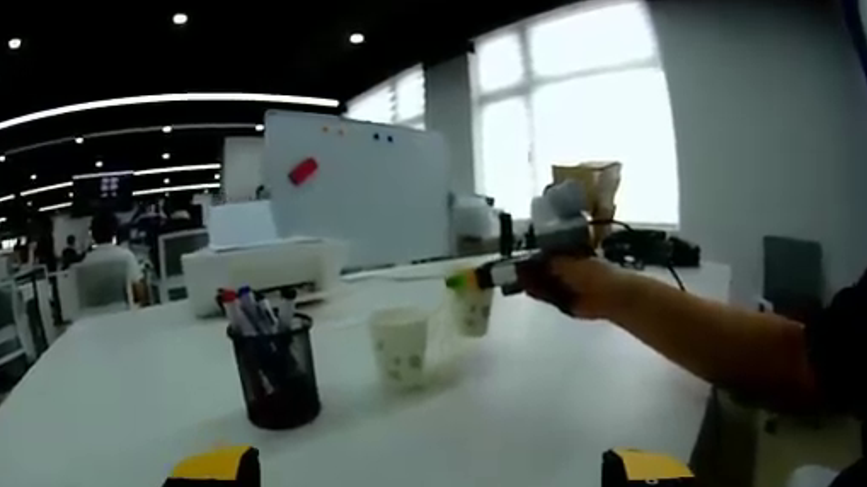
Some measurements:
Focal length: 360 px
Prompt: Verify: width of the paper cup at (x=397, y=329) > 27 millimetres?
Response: yes

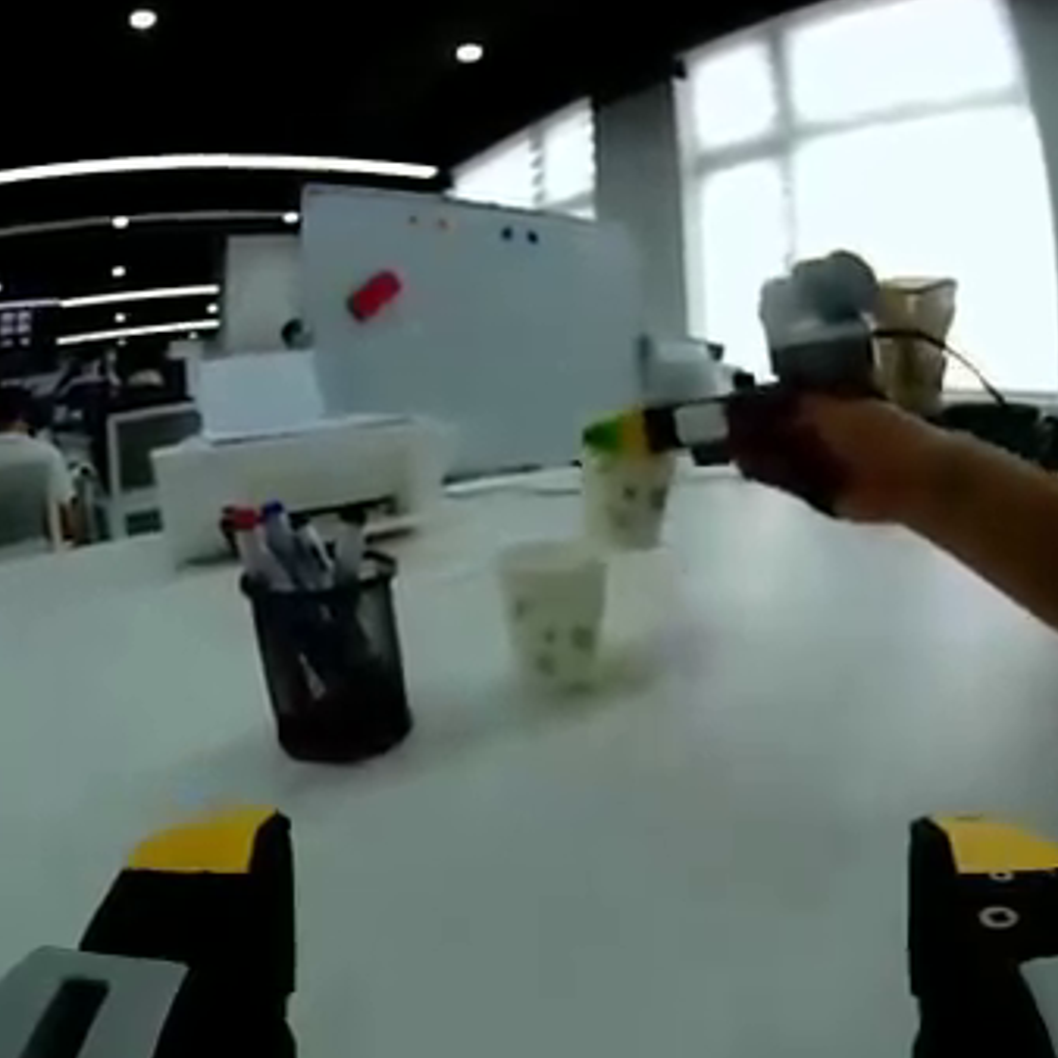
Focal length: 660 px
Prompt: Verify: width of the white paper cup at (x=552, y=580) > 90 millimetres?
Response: no

